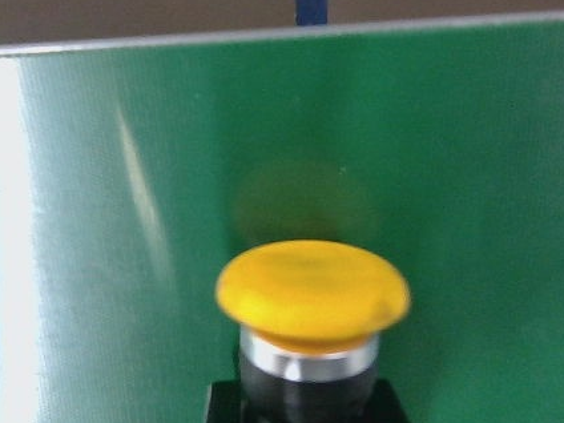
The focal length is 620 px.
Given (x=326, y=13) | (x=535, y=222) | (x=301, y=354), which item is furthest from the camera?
(x=326, y=13)

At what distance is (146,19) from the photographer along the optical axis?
0.641ft

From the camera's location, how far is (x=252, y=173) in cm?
14.1

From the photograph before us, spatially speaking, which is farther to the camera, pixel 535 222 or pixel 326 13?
pixel 326 13

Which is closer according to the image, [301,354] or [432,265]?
[301,354]

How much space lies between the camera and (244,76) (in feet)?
0.441

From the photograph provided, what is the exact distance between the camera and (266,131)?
0.138 m

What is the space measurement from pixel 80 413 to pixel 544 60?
14.0 centimetres

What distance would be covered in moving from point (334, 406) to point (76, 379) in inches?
2.75

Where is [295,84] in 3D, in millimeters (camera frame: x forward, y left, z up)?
(135, -3, 28)

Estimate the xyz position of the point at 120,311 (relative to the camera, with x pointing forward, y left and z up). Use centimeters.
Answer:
(15.1, 4.0, -2.5)

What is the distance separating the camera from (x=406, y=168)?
0.141 meters

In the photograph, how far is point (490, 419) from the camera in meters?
0.161

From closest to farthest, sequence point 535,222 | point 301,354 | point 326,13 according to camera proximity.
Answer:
point 301,354, point 535,222, point 326,13

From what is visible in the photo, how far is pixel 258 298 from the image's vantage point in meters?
0.124

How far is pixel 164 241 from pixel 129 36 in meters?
0.085

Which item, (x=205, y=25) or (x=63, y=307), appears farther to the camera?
(x=205, y=25)

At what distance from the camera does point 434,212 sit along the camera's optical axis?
0.475 feet

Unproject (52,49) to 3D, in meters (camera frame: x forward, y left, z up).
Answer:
(0.131, 0.050, 0.035)

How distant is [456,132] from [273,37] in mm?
46

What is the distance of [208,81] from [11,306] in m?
0.074

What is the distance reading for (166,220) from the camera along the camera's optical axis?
14.4 cm
